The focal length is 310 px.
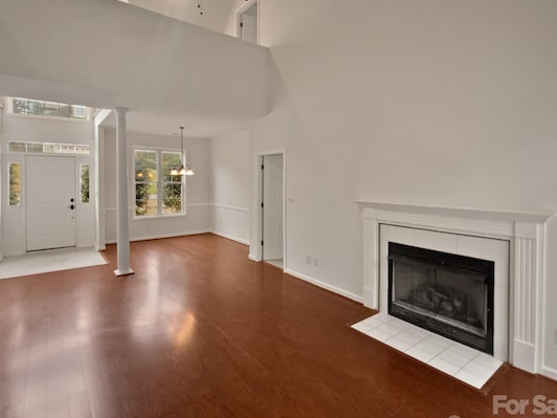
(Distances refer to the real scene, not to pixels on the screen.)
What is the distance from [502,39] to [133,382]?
4.21 m

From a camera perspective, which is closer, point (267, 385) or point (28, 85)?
point (267, 385)

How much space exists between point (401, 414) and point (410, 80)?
314cm

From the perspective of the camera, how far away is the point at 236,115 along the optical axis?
211 inches

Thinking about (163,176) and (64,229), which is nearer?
(64,229)

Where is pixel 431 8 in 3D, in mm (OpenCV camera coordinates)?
(1571, -2059, 3184)

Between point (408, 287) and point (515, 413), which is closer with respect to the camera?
point (515, 413)

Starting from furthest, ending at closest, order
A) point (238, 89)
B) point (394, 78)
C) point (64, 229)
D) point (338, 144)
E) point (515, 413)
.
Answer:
point (64, 229), point (238, 89), point (338, 144), point (394, 78), point (515, 413)

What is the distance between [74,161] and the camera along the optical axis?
22.5ft

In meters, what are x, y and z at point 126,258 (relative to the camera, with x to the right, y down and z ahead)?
(-2.63, 0.85, 5.16)

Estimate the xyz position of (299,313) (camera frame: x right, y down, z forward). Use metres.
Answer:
(0.25, 1.26, 3.71)

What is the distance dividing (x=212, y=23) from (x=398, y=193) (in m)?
6.66

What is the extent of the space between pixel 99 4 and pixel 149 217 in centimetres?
543

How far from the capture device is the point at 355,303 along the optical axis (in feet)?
13.2

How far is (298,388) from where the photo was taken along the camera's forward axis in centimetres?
235

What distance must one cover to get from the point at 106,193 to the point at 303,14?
19.8 feet

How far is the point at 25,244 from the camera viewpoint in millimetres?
6347

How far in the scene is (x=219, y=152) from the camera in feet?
28.3

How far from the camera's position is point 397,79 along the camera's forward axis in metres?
3.52

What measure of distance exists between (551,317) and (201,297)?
3.66 metres

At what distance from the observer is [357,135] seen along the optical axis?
398cm

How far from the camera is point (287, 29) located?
502cm

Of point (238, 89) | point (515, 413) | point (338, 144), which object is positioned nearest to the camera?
point (515, 413)
